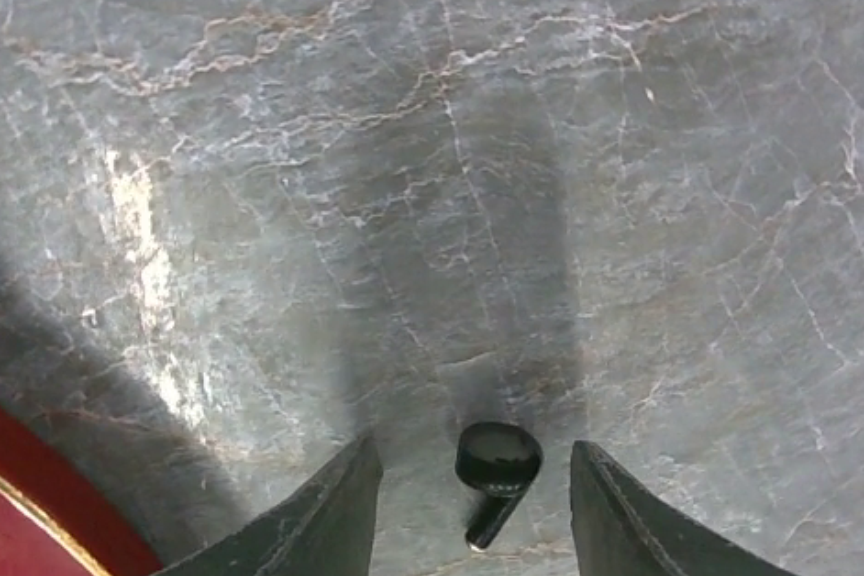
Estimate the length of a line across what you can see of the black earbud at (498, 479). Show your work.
True span: about 2.6 cm
Edges: (498, 422), (498, 534)
Apparent span = 534 - 422 = 112 px
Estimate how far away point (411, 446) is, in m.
0.153
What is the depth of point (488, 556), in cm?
16.5
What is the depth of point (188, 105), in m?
0.126
